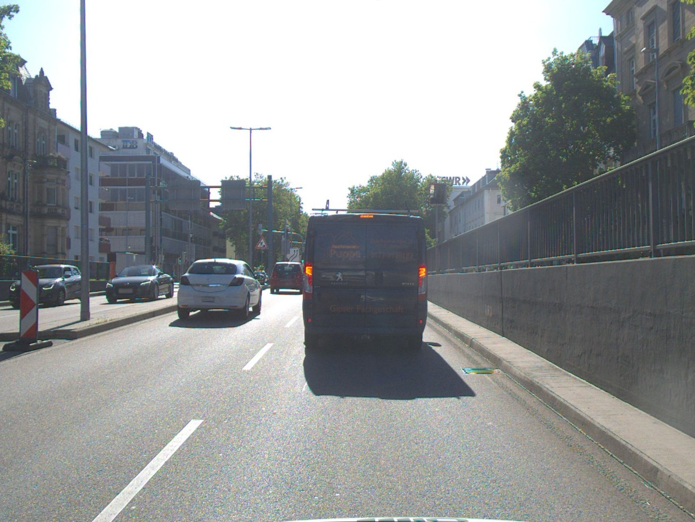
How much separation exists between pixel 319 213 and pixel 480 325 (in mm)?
4404

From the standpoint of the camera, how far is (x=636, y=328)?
6595 mm

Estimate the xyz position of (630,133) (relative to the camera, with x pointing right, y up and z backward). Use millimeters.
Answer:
(15441, 6626, -37636)

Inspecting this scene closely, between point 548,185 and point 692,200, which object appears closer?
point 692,200

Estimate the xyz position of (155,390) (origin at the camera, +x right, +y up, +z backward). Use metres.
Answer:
(-2.18, -1.40, -8.07)

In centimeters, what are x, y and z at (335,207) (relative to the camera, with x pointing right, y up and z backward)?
(-20, 83, -1135)

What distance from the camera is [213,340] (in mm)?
13000

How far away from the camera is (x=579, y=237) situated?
919 centimetres

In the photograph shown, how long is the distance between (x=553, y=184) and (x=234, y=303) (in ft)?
83.0

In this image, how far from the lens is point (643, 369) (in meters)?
6.43

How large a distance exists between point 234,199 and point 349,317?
4044 centimetres

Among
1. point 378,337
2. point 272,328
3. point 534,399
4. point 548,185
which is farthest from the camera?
point 548,185

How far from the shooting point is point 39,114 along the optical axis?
61194 mm

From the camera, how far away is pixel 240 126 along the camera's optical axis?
4007 centimetres

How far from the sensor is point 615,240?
8.00 metres

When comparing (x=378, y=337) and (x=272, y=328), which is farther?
(x=272, y=328)

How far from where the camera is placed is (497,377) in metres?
9.08

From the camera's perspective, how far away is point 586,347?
8041 mm

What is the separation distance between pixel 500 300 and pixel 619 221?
190 inches

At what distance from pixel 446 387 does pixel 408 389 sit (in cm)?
54

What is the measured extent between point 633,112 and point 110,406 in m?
35.9

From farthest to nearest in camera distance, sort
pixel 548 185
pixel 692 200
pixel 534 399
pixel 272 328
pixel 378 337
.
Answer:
1. pixel 548 185
2. pixel 272 328
3. pixel 378 337
4. pixel 534 399
5. pixel 692 200
